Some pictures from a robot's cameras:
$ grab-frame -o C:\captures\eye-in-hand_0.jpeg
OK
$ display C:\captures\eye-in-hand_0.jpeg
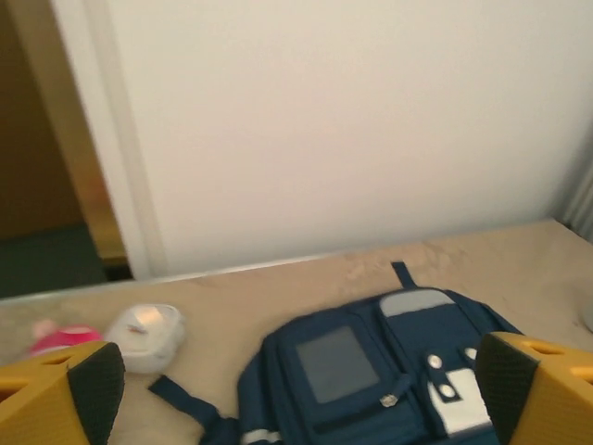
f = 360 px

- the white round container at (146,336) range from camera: 46.8 centimetres
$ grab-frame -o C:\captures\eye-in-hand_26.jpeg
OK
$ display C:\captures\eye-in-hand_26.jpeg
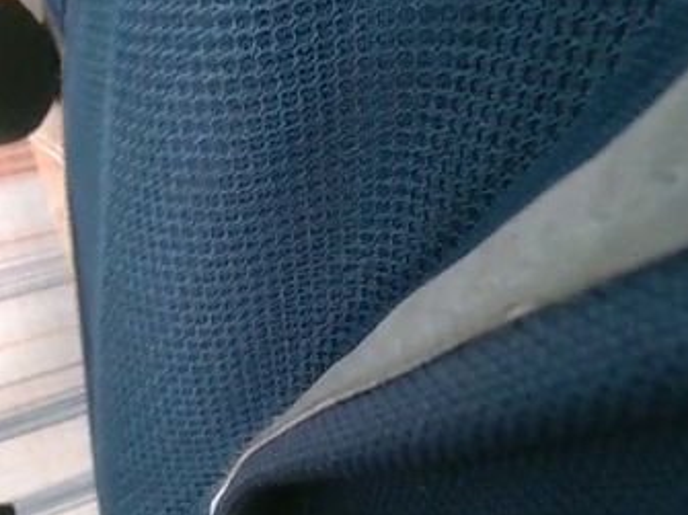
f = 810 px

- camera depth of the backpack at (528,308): 5.9 centimetres
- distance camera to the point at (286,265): 8.6 centimetres
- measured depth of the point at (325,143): 8.2 centimetres
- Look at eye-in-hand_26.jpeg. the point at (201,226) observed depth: 9.1 centimetres
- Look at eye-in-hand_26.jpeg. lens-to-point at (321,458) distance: 6.7 centimetres
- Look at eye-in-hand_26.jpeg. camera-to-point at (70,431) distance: 65.4 centimetres
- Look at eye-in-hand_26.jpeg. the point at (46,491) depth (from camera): 63.8 centimetres
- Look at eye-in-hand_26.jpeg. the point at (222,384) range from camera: 9.2 centimetres
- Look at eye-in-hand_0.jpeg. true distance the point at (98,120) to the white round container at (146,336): 30.4 centimetres
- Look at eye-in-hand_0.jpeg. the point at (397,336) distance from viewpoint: 44.8 centimetres
